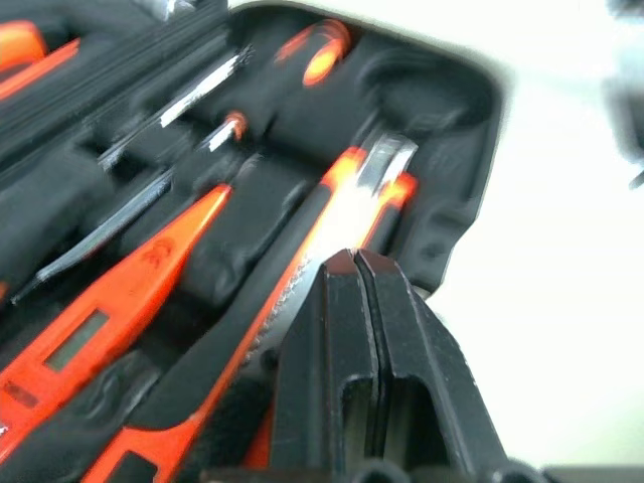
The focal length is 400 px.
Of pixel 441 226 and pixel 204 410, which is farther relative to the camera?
pixel 441 226

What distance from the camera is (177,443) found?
0.077 meters

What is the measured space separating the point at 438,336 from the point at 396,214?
2.91 inches

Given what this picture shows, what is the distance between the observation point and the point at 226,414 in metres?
0.082

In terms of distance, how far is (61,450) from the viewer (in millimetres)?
80

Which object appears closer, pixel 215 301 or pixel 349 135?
pixel 215 301

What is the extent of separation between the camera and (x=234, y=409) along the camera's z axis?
83 millimetres

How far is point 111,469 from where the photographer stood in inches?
2.92

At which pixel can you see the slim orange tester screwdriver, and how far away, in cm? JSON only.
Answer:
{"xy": [112, 322], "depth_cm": 9.9}

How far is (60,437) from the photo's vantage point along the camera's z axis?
8.2cm

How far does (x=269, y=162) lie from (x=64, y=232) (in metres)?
0.070

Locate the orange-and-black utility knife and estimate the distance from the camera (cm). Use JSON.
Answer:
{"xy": [322, 216], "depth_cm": 12.3}

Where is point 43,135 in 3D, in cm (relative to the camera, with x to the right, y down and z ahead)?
(-9.3, -3.5, 13.1)

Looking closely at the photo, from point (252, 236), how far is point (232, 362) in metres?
0.044

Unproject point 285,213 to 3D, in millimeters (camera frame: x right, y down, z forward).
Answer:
(-12, -9, 129)

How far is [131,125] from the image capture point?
0.147 metres

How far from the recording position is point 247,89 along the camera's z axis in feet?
0.546

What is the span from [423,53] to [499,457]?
0.175 metres

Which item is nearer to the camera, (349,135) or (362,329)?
(362,329)
